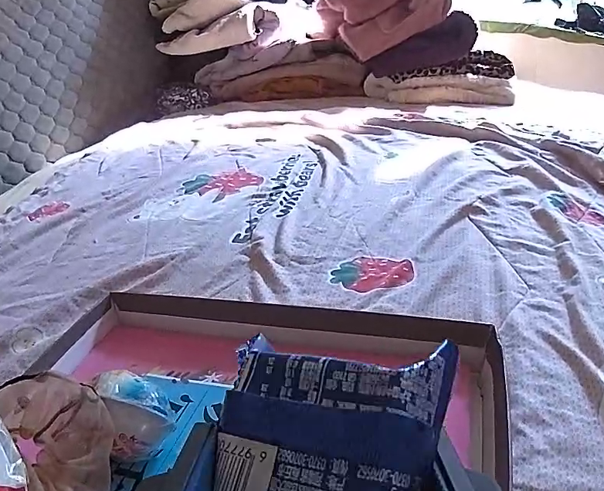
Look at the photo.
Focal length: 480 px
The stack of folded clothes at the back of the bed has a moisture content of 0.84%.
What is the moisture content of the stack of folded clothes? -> The moisture content of the folded clothes is 0.84%.
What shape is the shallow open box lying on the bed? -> The shallow open box is rectangular.
Estimate how far from the lens the spot at pixel (377, 68) is. Measure in centimetres. Tell me briefly. -> I'd say 111.6 cm.
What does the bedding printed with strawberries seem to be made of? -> It seems to be made of soft woven fabric.
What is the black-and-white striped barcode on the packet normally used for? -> It is normally scanned to identify the product, such as at a shop checkout.
